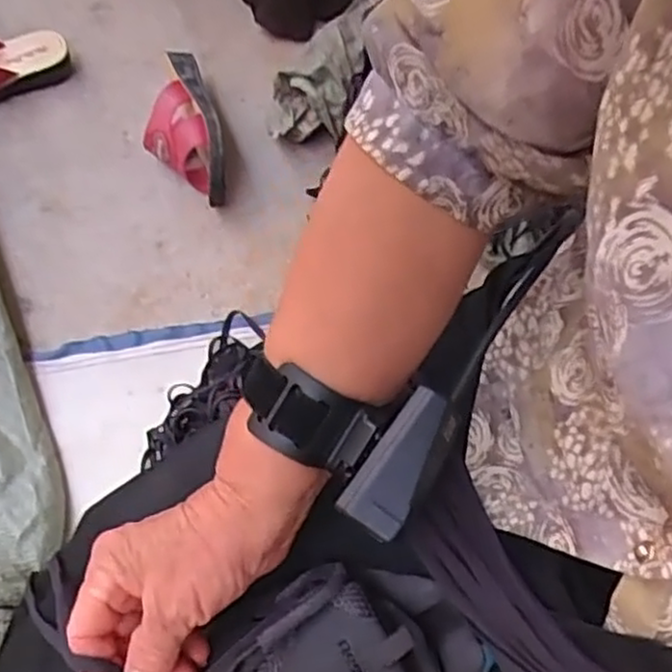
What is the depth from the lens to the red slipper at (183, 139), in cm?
93.9
